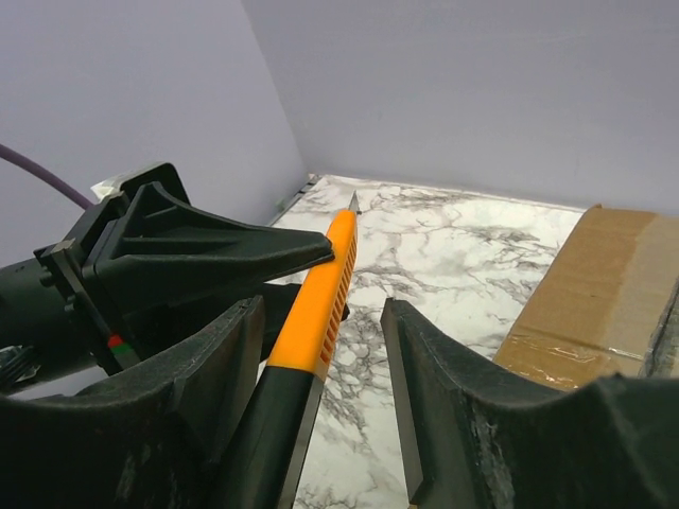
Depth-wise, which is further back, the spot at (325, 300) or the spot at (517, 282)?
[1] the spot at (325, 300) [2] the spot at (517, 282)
2
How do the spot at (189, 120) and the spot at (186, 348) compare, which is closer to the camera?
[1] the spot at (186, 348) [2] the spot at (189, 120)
1
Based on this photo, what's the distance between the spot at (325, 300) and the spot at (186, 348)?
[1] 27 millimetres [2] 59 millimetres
2
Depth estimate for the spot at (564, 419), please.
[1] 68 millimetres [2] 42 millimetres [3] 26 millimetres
2
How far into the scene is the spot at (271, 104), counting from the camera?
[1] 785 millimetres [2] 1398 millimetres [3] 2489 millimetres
1
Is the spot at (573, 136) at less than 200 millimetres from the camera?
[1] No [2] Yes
1
